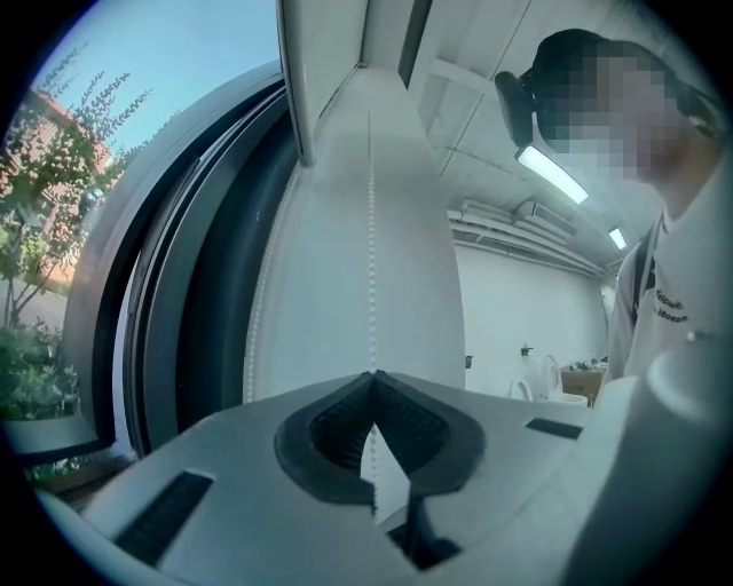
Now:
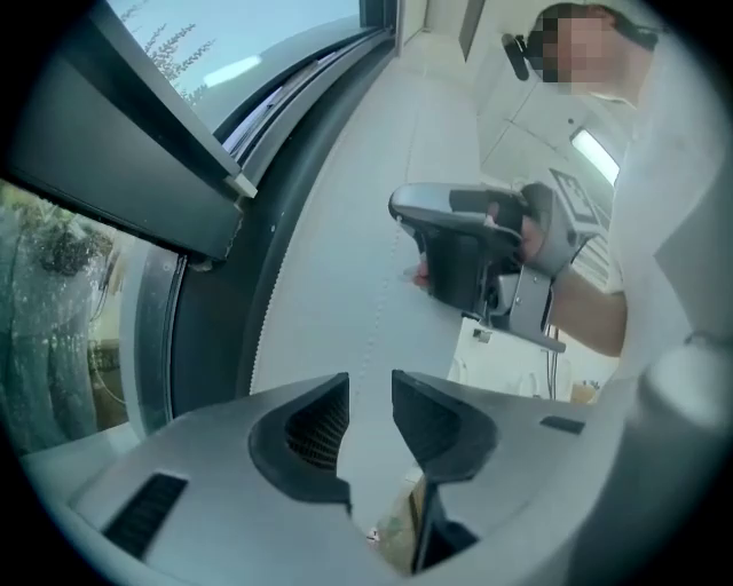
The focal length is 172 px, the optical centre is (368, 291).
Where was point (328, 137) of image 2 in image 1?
[229, 377]
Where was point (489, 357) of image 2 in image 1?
[475, 379]
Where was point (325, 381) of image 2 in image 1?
on the gripper
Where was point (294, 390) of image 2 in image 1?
on the gripper
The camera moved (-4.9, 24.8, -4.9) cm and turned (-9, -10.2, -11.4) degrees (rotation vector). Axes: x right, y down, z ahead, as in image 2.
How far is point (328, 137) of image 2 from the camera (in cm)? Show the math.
Same point in image 1: (229, 377)
Lens distortion: too large to triangulate
Depth by eye ≈ 19.3 cm
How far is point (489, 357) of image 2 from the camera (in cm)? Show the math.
Same point in image 1: (475, 379)
Lens distortion: too large to triangulate
Depth by eye ≈ 157.7 cm
